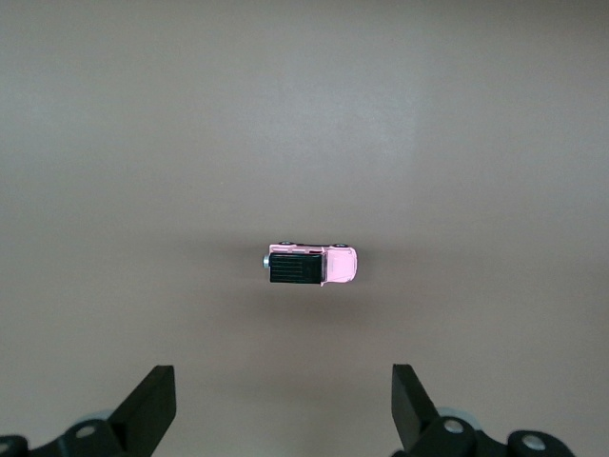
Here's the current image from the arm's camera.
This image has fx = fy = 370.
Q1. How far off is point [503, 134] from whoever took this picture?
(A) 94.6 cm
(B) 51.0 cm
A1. B

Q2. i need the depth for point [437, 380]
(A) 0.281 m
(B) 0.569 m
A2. B

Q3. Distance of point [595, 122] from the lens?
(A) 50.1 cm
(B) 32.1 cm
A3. A

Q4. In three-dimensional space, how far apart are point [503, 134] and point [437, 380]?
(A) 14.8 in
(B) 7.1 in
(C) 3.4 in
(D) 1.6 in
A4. A

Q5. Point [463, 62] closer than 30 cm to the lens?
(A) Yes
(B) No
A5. B

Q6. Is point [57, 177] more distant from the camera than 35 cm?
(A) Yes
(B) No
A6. A

